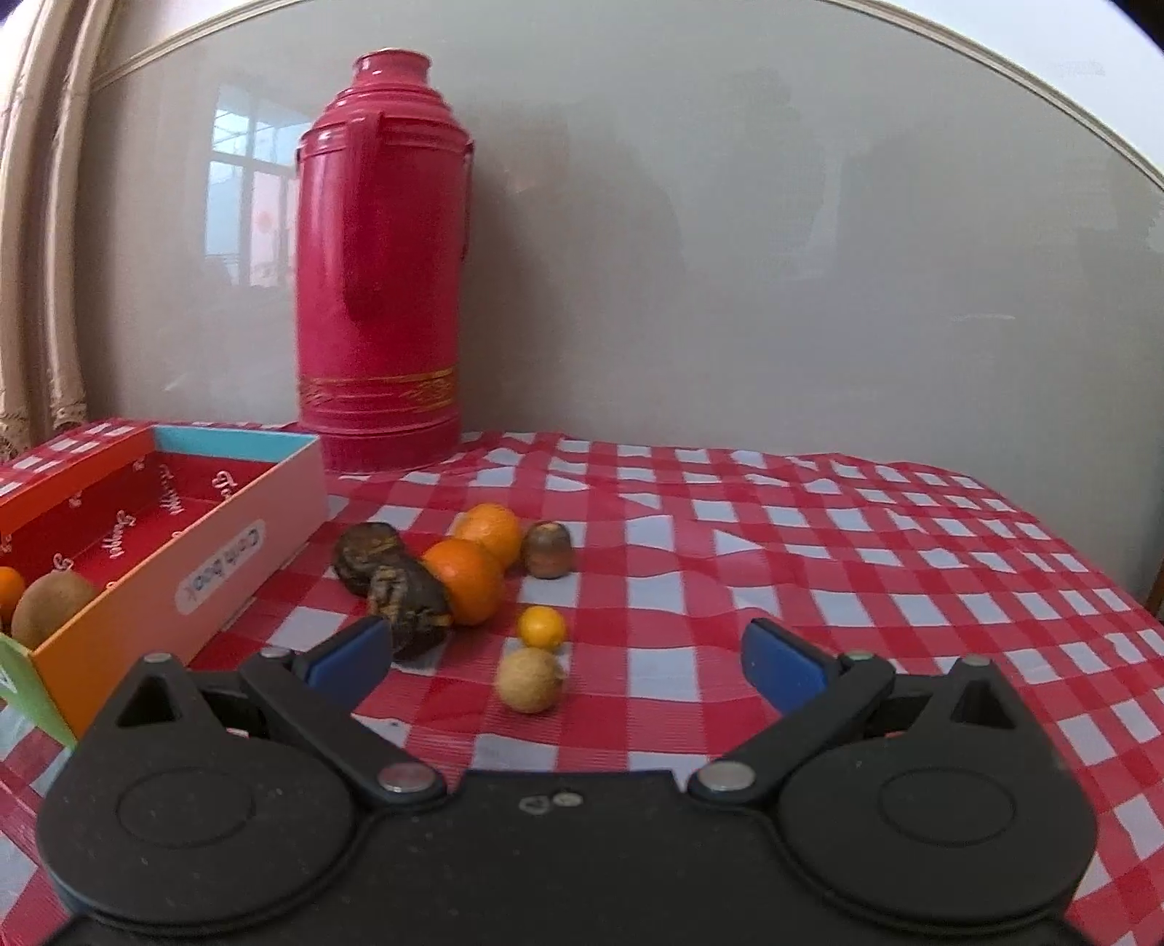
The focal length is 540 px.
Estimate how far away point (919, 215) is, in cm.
42.7
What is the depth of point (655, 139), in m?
0.43
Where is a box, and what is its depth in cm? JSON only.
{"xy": [248, 525], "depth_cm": 23.7}
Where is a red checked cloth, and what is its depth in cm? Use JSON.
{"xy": [837, 583], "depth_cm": 29.0}
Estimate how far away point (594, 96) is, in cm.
41.9
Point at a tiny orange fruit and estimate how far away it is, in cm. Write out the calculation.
Position in the image: (543, 628)
Edge pixels: (517, 622), (568, 633)
Span in the image = sqrt((568 - 517)**2 + (633 - 622)**2) = 52 px
True span ~ 2.2 cm
Depth = focal length * true span / span in the image = 540 * 2.2 / 52 = 22.8 cm
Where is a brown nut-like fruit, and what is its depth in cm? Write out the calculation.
Position in the image: (548, 550)
Edge pixels: (548, 522), (548, 580)
Span in the image = 580 - 522 = 58 px
True span ~ 3.1 cm
Depth = focal length * true span / span in the image = 540 * 3.1 / 58 = 28.9 cm
